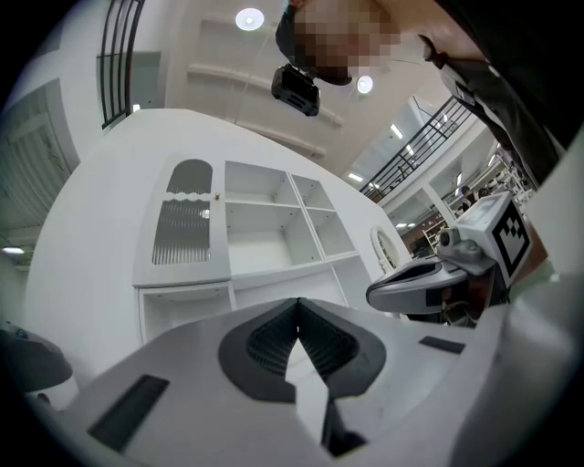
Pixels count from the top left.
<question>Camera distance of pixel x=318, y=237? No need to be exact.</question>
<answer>Estimated at 101 cm.</answer>
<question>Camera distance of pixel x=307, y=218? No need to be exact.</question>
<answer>Estimated at 71 cm.</answer>
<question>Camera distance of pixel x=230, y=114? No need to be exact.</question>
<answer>Estimated at 292 cm.</answer>
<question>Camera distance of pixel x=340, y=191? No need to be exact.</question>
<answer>Estimated at 170 cm.</answer>
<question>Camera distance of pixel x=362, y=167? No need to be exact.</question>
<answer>Estimated at 505 cm.</answer>
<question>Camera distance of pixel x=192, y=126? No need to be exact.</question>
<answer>Estimated at 107 cm.</answer>
